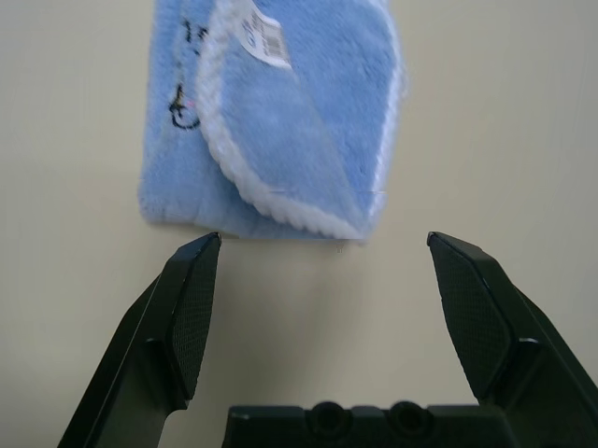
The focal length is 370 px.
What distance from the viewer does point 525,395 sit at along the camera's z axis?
0.077m

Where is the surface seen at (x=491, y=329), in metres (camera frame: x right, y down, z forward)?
(0.045, 0.024, 0.083)

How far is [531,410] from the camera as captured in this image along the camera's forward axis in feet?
0.250

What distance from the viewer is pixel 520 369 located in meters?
0.076

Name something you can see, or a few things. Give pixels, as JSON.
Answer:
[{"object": "tiny dark stitched logo", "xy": [177, 107]}, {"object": "small white tag", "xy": [263, 35]}]

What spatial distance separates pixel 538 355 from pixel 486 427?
0.074 feet

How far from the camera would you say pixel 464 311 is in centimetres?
9.7

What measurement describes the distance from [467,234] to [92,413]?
263 millimetres

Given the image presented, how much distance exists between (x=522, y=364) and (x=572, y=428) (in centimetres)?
1.2

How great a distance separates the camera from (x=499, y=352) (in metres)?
0.078

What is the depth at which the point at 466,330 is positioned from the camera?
0.314 feet

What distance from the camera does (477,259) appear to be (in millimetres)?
96

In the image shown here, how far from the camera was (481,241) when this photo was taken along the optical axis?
274 mm

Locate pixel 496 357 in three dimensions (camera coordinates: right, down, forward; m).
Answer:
(0.044, 0.029, 0.079)
